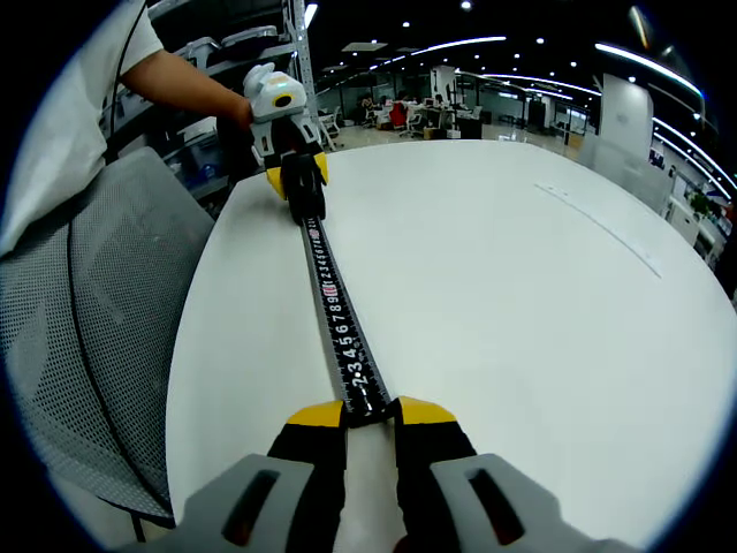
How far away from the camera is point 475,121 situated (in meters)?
3.367

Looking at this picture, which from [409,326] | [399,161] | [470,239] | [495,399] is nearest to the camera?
[495,399]

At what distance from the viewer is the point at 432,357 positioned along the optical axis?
0.481ft

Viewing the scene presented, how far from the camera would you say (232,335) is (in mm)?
170

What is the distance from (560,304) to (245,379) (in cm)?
25.2

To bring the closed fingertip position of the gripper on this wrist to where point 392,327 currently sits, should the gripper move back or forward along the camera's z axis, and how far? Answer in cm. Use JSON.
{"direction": "forward", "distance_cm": 4.1}

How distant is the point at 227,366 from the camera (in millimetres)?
149

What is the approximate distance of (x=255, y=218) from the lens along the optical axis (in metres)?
0.333

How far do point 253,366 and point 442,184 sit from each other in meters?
0.358

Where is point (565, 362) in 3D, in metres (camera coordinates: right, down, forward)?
(0.135, 0.054, 0.125)

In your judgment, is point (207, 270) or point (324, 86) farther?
point (324, 86)

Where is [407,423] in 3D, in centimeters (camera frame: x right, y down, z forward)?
(1.3, 5.3, 8.2)

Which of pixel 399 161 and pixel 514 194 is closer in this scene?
pixel 514 194

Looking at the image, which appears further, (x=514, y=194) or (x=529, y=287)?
(x=514, y=194)

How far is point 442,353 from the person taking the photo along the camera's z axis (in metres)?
0.148

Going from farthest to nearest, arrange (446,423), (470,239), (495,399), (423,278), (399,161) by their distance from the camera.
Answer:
(399,161) → (470,239) → (423,278) → (495,399) → (446,423)

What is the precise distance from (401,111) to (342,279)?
5.242 m

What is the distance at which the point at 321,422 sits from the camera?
82mm

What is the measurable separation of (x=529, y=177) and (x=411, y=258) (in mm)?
392

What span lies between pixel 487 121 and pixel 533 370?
6.495 meters

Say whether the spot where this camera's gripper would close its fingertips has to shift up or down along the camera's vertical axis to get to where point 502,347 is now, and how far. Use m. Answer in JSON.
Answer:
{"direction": "up", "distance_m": 0.020}

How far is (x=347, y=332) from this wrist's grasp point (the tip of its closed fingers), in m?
0.046

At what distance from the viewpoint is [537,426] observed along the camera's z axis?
0.100 metres

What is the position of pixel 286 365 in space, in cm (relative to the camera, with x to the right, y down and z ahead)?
(-5.8, 5.4, 15.0)

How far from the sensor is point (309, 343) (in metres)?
0.162

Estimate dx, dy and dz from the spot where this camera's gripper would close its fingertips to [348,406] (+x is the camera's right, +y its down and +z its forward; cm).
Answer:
(-1.6, -0.2, -1.7)

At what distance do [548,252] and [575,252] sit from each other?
0.147 feet
